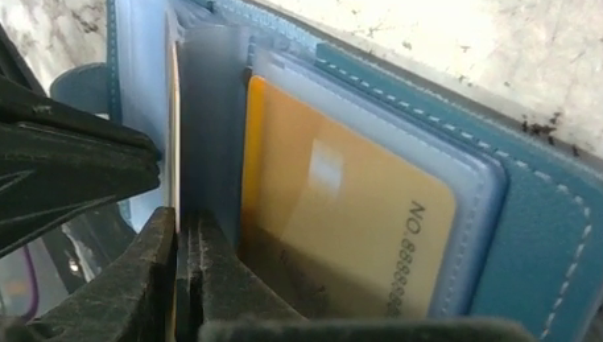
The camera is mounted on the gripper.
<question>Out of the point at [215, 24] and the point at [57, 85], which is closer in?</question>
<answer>The point at [215, 24]</answer>
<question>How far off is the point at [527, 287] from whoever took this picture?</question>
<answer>8.5 centimetres</answer>
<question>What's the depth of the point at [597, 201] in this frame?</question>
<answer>7.7 centimetres</answer>
